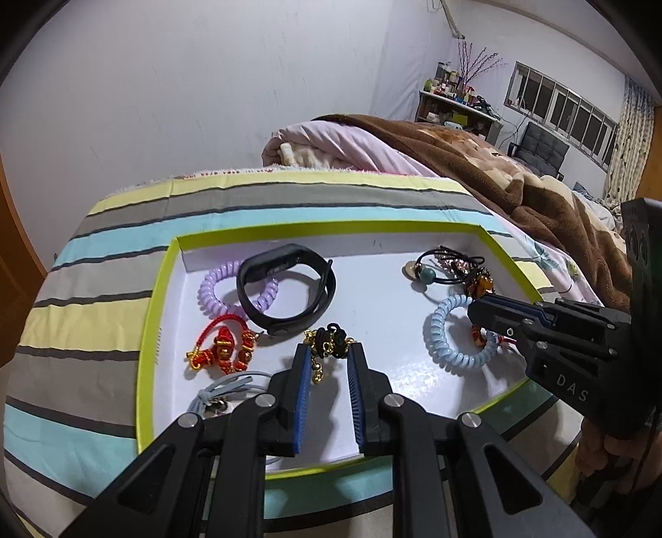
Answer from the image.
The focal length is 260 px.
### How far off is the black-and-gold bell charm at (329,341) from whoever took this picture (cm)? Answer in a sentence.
In this image, the depth of the black-and-gold bell charm at (329,341) is roughly 13.0 centimetres.

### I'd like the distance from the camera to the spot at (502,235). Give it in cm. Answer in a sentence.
The camera is separated from the spot at (502,235) by 29.1 centimetres.

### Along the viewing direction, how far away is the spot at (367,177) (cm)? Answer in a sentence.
The range from the camera to the spot at (367,177) is 33.9 centimetres.

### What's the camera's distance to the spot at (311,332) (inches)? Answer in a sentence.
In this image, the depth of the spot at (311,332) is roughly 5.4 inches.

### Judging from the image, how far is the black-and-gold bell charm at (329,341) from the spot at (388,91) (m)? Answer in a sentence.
As the crow flies, the black-and-gold bell charm at (329,341) to the spot at (388,91) is 2.027 metres.

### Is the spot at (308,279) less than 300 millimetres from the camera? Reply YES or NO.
YES

